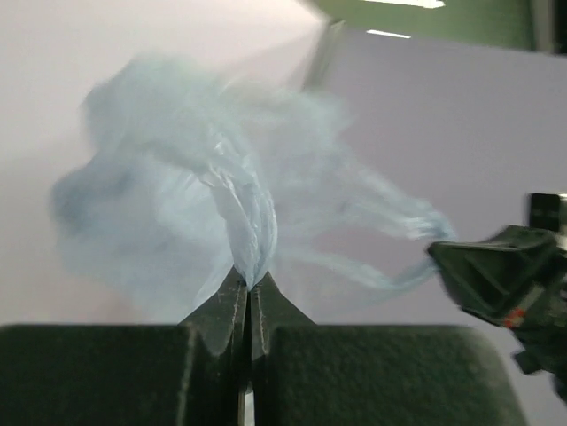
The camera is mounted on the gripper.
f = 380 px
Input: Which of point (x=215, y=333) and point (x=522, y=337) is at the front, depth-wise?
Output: Point (x=215, y=333) sits closer.
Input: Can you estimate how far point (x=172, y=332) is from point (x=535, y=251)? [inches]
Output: roughly 16.0 inches
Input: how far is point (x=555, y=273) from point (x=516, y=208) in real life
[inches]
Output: approx 18.5 inches
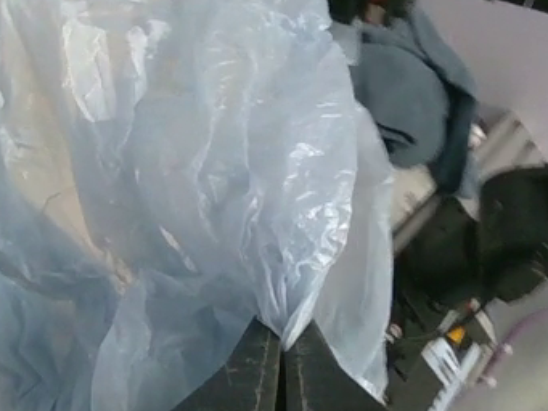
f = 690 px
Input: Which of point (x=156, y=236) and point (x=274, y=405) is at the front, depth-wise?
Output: Point (x=274, y=405) sits closer.
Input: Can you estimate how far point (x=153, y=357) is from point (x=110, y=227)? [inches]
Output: roughly 1.2 inches
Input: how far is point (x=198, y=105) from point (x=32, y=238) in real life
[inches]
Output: approx 1.8 inches
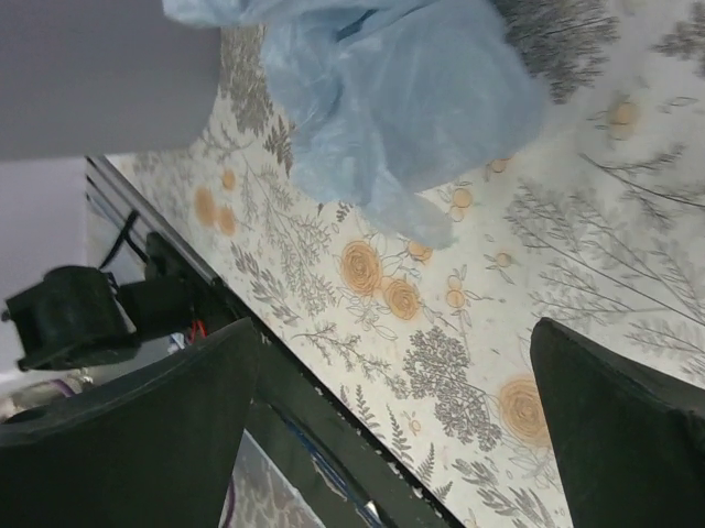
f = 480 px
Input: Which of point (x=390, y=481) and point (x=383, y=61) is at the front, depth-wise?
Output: Point (x=383, y=61) sits closer.
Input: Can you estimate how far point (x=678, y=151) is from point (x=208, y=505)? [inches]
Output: roughly 8.4 inches
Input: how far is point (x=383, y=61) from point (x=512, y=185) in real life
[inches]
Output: approx 4.1 inches
